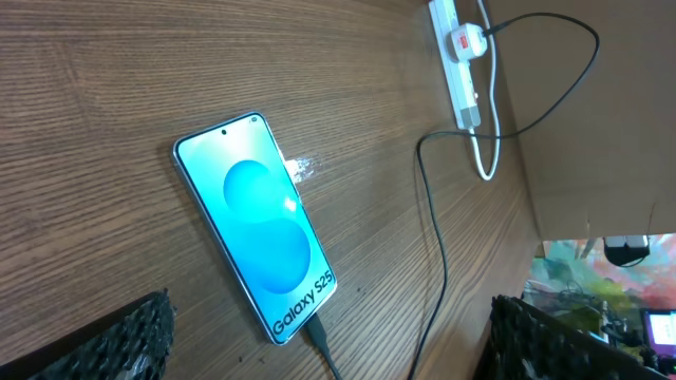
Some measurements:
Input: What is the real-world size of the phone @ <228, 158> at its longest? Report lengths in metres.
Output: 0.143 metres
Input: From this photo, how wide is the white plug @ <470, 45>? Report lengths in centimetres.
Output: 4.7 centimetres
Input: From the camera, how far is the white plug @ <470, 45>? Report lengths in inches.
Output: 19.4 inches
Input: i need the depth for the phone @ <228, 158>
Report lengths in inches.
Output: 8.3 inches
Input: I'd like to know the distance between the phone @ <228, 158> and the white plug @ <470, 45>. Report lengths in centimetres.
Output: 42.6 centimetres
